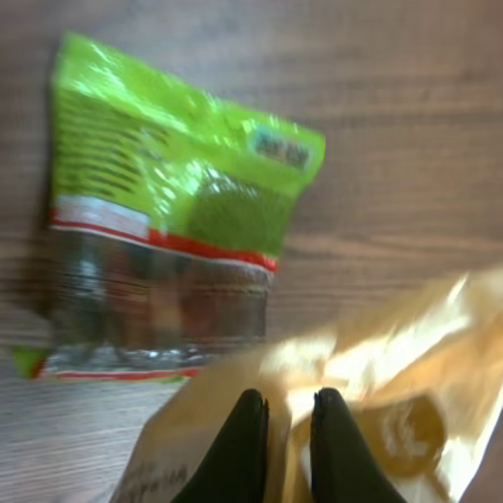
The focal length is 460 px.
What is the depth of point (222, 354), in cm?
27.2
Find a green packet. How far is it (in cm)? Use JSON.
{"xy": [186, 169], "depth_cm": 23.1}
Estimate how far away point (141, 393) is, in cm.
28.2
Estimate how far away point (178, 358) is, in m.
0.259
